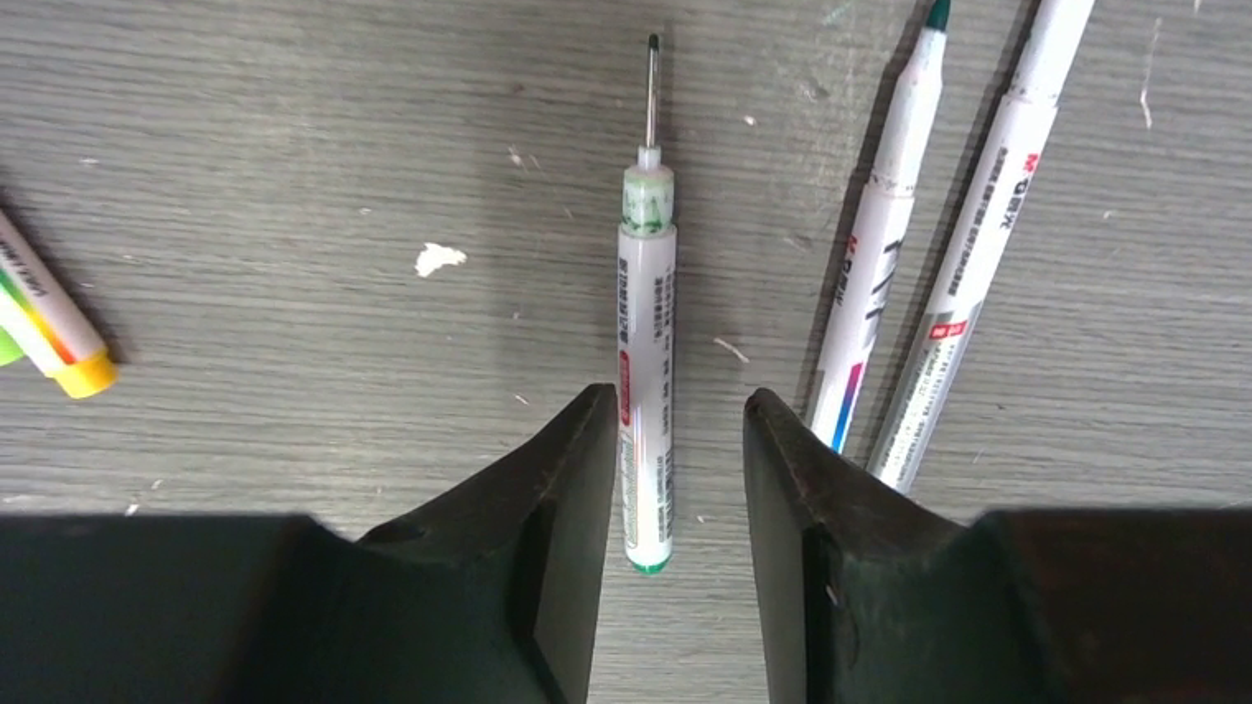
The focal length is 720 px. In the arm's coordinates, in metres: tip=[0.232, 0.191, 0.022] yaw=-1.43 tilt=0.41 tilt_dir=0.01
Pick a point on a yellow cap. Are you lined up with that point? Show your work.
Yellow cap: pixel (84, 378)
Where the gripper would land: (675, 402)
Gap right in the picture ≈ -0.119 m
Gap up in the picture ≈ 0.009 m
Picture right, in the arm's axes = (cos(yaw), sin(yaw)) = (cos(-1.43), sin(-1.43)) = (0.140, -0.990)
Picture up, in the arm's axes = (-sin(yaw), cos(yaw)) = (0.990, 0.140)
Move = gap right * picture right + gap up * picture up = -0.119 * (0.140, -0.990) + 0.009 * (0.990, 0.140) = (-0.008, 0.119) m
New position = tip + move = (0.232, 0.191) + (-0.008, 0.119) = (0.224, 0.310) m
Length of the move = sqrt((-0.008)^2 + 0.119^2) = 0.119 m
Lined up (within 0.02 m)? 0.119 >= 0.02, so no
